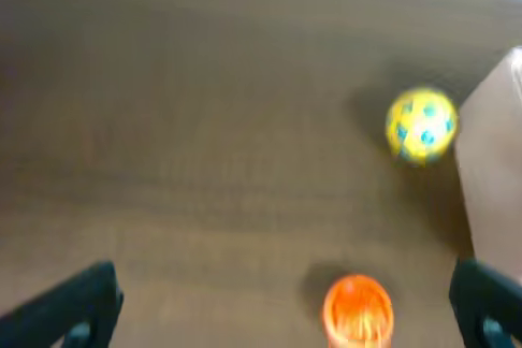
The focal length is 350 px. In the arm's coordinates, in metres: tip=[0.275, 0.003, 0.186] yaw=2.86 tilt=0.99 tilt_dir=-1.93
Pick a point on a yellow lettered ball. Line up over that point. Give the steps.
Yellow lettered ball: pixel (422, 113)
Where the gripper would land: (258, 330)
Offset right in the image ≈ 0.136 m
Offset up in the image ≈ 0.173 m
Image right, in the arm's axes = (cos(yaw), sin(yaw)) = (cos(2.86), sin(2.86)) = (-0.961, 0.278)
Image up, in the arm's axes = (-sin(yaw), cos(yaw)) = (-0.278, -0.961)
Move = offset right · image right + offset up · image up = 0.136 · (-0.961, 0.278) + 0.173 · (-0.278, -0.961) = (-0.179, -0.128) m
New position = tip + move = (0.275, 0.003) + (-0.179, -0.128) = (0.096, -0.125) m
Distance to move = √((-0.179)² + (-0.128)²) = 0.220 m
Already lined up (within 0.02 m)? 0.220 ≥ 0.02, so no
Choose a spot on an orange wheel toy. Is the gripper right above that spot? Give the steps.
Orange wheel toy: pixel (358, 306)
Where the gripper would land: (258, 330)
Offset right in the image ≈ 0.072 m
Offset up in the image ≈ 0.016 m
Image right, in the arm's axes = (cos(yaw), sin(yaw)) = (cos(2.86), sin(2.86)) = (-0.961, 0.278)
Image up, in the arm's axes = (-sin(yaw), cos(yaw)) = (-0.278, -0.961)
Move = offset right · image right + offset up · image up = 0.072 · (-0.961, 0.278) + 0.016 · (-0.278, -0.961) = (-0.074, 0.005) m
New position = tip + move = (0.275, 0.003) + (-0.074, 0.005) = (0.201, 0.008) m
Distance to move = √((-0.074)² + 0.005²) = 0.074 m
Lined up (within 0.02 m)? 0.074 ≥ 0.02, so no
